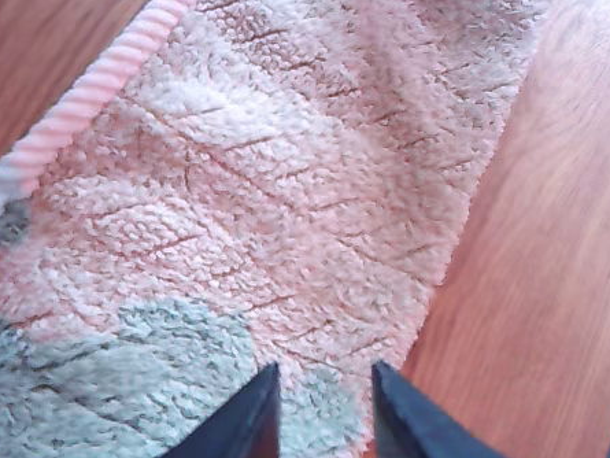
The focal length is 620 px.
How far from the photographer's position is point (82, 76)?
0.658 feet

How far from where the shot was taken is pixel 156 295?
18.8cm

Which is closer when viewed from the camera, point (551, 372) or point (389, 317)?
point (389, 317)

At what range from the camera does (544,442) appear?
9.24 inches

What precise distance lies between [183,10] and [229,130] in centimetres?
4.7

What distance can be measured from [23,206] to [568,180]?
22.1 cm

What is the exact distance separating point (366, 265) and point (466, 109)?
3.53 inches

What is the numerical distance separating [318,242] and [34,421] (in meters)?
0.103

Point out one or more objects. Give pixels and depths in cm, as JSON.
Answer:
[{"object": "towel", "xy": [269, 185], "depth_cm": 21.7}]

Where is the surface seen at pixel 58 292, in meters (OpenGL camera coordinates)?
(-0.070, -0.018, -0.175)

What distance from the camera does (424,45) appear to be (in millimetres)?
263

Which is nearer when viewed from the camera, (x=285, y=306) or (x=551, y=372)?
(x=285, y=306)

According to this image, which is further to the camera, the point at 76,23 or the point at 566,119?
the point at 566,119

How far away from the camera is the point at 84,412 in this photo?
16.9 cm

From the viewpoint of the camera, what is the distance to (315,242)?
21.5cm

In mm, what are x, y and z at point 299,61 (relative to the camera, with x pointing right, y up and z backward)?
(-2, 63, -236)

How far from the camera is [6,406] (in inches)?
6.42

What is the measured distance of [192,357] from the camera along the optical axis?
18.7 cm
